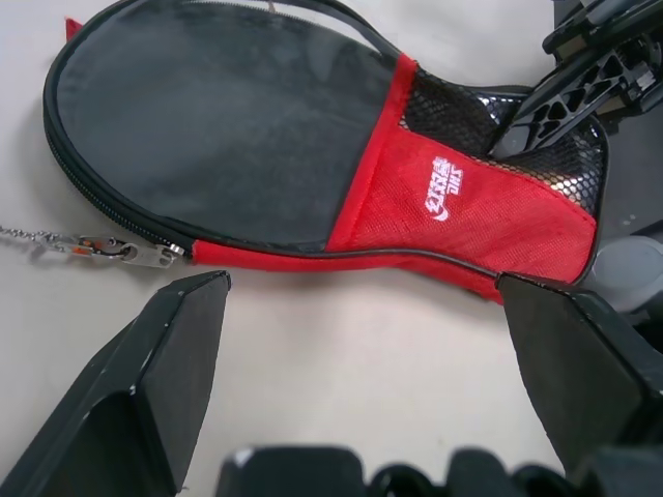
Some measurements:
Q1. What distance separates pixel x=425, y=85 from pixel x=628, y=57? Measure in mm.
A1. approximately 96 mm

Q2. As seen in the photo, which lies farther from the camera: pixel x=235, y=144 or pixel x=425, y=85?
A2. pixel x=425, y=85

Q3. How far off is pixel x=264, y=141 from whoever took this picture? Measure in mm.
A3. approximately 194 mm

